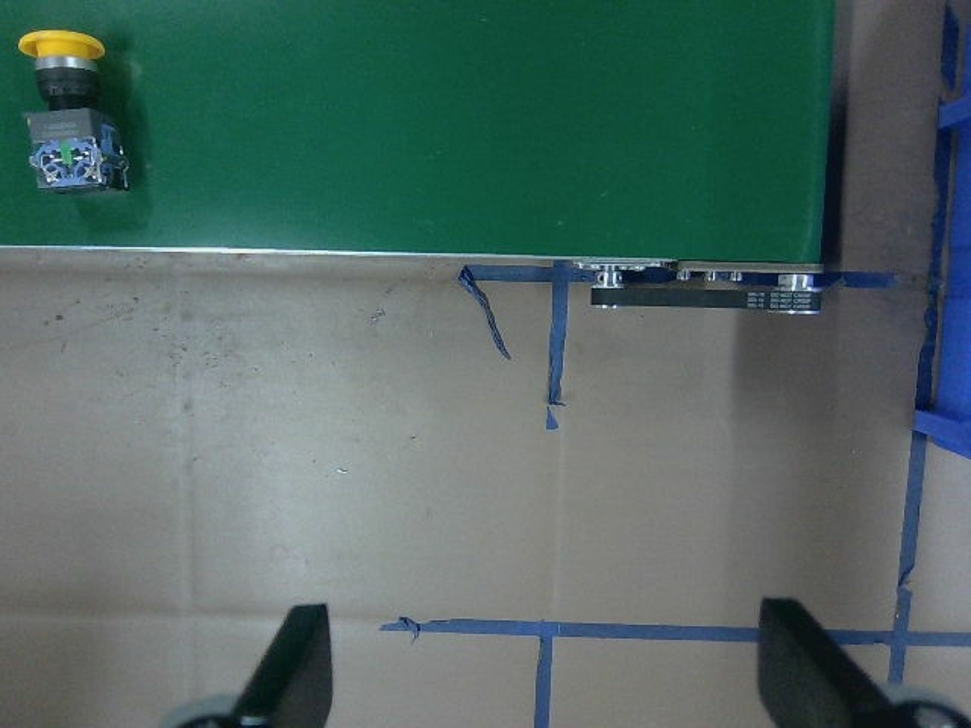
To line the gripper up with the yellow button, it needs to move 244 mm to the left.
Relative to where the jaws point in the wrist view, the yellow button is 200 mm up.
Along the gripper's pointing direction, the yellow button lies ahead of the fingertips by 225 mm.
